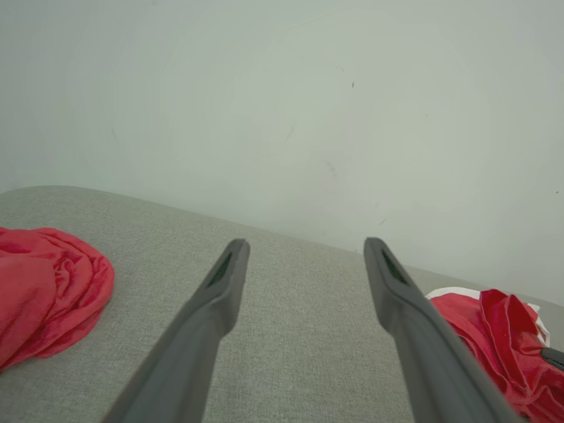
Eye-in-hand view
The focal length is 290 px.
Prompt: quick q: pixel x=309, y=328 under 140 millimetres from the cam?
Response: no

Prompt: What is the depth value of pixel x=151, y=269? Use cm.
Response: 28.4 centimetres.

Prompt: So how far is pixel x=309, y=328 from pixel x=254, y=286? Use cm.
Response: My estimate is 7.0 centimetres.

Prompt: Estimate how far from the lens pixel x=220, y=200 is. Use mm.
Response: Approximately 621 millimetres.

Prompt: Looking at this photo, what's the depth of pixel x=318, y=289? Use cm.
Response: Depth: 32.4 centimetres.

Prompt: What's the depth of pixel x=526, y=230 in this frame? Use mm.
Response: It's about 680 millimetres away.

